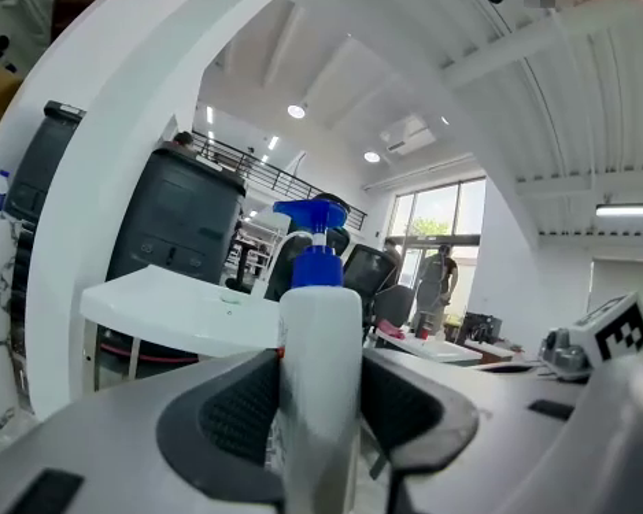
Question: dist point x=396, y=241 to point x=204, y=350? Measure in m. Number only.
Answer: 7.08

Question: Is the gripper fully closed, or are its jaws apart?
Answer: Jaws apart, around a bottle

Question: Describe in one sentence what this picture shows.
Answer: A gripper's jaws are around a white pump bottle with a blue top in a bright, high-ceilinged room with chairs, tables, large windows and a railed upper level.

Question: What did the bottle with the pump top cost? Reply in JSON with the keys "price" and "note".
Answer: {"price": null, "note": "The price can't be told from the photo."}

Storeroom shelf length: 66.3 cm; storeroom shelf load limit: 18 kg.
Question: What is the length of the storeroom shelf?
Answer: 66.3 cm

